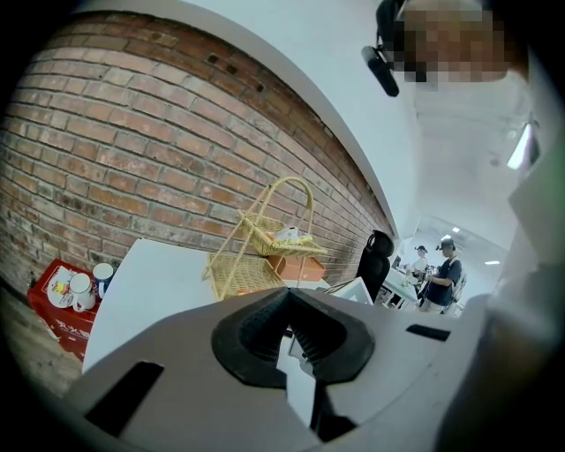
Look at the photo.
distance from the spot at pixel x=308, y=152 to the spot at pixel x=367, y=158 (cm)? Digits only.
31.8
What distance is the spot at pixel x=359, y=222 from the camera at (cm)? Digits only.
106.0
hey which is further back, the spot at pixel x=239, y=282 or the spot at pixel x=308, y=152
spot at pixel x=308, y=152
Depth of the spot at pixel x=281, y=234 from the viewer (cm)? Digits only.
24.6
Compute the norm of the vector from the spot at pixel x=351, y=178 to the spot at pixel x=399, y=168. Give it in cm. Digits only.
61.9
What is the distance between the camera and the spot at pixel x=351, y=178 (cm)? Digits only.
78.2
